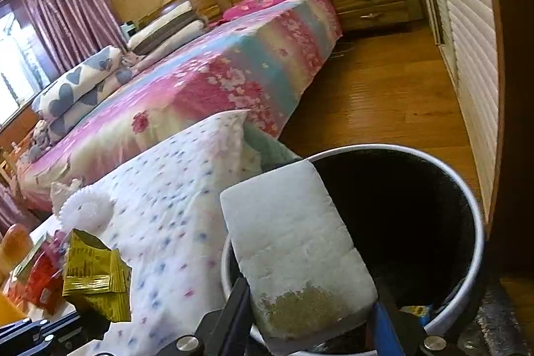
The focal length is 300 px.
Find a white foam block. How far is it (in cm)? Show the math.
Location: (297, 250)
Edges: (246, 278), (348, 232)
Size in the image = sqrt((348 - 246)**2 + (278 - 232)**2) = 112 px
True size ~ 4.4 cm
Distance from the camera = focal length * true size / size in the image = 300 * 4.4 / 112 = 11.8 cm
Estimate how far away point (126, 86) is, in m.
1.28
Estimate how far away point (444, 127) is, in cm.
99.3
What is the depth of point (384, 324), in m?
0.09
